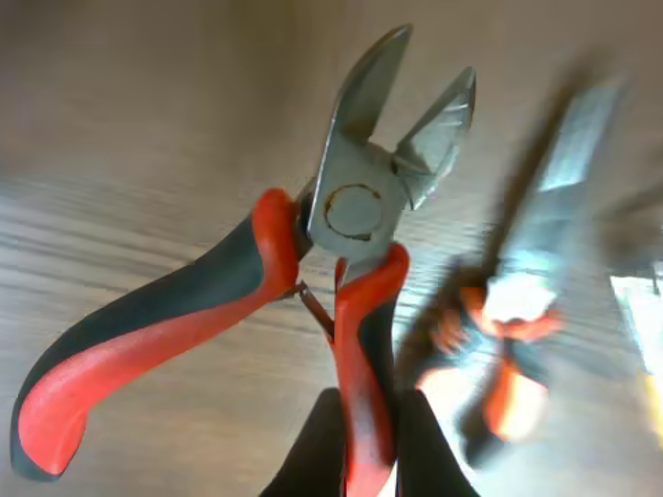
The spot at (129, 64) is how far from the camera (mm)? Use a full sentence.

Relative to the camera, the spot at (129, 64) sits at a depth of 133 mm.

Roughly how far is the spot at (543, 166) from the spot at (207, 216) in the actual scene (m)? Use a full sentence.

The straight-line distance between the spot at (543, 166) and the spot at (207, 216) is 0.113 m.

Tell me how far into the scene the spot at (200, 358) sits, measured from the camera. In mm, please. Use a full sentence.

The estimated depth of the spot at (200, 358) from the camera is 190 mm.

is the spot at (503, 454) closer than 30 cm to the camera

Yes

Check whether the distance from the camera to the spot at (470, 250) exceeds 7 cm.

Yes

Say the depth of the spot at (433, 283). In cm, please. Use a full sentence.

Seen from the camera, the spot at (433, 283) lies at a depth of 16.6 cm.

